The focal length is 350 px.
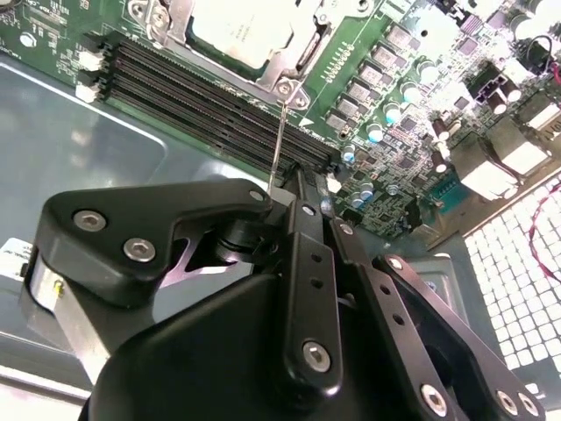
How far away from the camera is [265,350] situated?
0.07 metres

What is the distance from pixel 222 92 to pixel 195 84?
15mm

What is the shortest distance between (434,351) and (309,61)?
0.14 m

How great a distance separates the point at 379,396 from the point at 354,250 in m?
0.05

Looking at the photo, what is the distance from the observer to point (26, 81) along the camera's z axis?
19.6 centimetres

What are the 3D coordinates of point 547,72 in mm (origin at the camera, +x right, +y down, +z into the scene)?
(118, -60, 151)

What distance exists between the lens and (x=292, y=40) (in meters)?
0.17

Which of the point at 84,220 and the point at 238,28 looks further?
the point at 238,28

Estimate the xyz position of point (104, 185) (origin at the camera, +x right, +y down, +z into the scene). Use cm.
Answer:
(-9.1, -1.1, 17.9)

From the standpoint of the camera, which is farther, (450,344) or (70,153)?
(70,153)

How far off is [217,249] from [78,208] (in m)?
0.05

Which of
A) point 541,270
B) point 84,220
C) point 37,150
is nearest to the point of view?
point 84,220

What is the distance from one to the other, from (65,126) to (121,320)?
16.3 cm

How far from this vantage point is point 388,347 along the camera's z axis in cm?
7.6

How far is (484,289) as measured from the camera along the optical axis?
0.572 feet

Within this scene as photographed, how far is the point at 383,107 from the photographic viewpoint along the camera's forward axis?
191 millimetres

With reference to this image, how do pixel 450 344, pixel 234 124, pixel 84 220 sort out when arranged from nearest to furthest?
pixel 84 220 < pixel 450 344 < pixel 234 124

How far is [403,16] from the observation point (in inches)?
6.27

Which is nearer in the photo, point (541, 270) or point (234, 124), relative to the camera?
point (541, 270)

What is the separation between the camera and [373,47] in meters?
0.17

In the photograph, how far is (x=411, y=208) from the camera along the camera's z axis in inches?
9.09

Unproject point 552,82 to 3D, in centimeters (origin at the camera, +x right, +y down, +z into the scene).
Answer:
(13.4, -6.2, 16.9)

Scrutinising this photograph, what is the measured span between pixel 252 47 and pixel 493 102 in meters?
0.12
